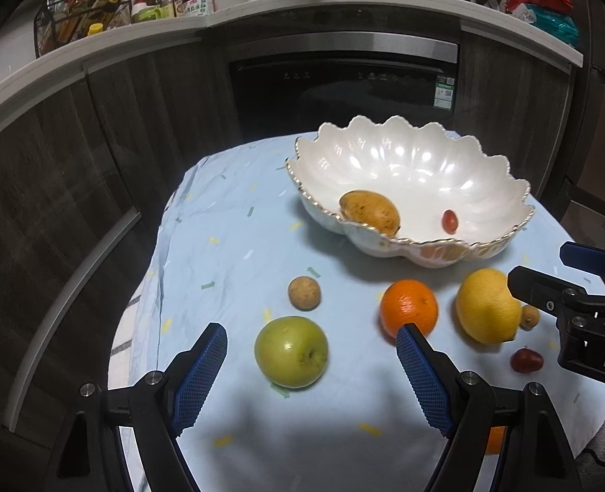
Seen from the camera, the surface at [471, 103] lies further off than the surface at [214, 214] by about 131 mm.
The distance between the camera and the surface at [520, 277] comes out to 103 mm.
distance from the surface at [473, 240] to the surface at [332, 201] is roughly 163 mm
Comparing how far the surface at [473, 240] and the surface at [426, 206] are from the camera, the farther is the surface at [426, 206].
